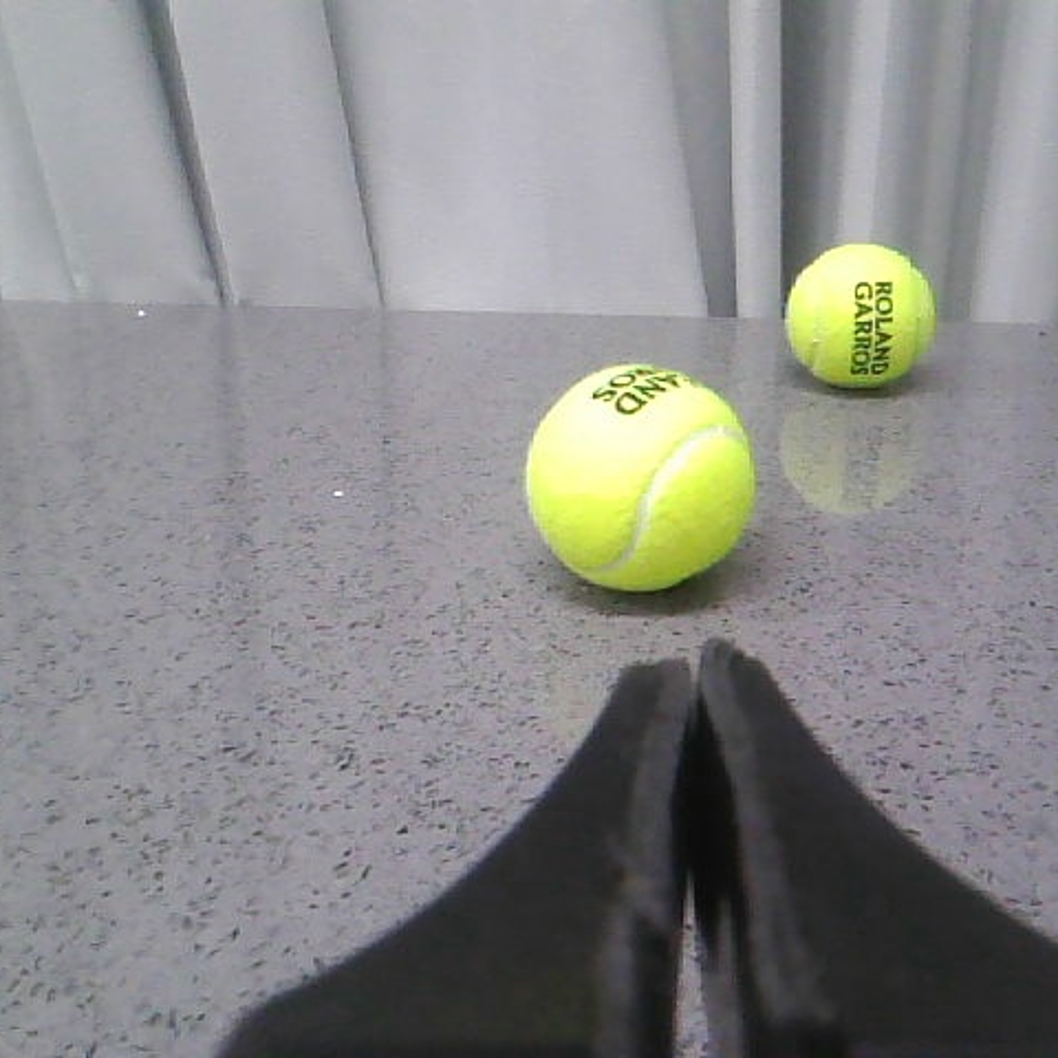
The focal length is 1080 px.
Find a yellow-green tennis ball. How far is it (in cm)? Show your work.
Pixel: (858, 309)
Edges: (785, 316), (933, 316)
Apparent size = 933 - 785 = 148 px
Physical size ≈ 6.9 cm
Distance from the camera = focal length · physical size / apparent size = 1080 · 6.9 / 148 = 50.4 cm
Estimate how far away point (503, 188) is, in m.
0.64
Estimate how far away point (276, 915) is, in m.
0.21
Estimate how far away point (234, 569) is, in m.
0.35
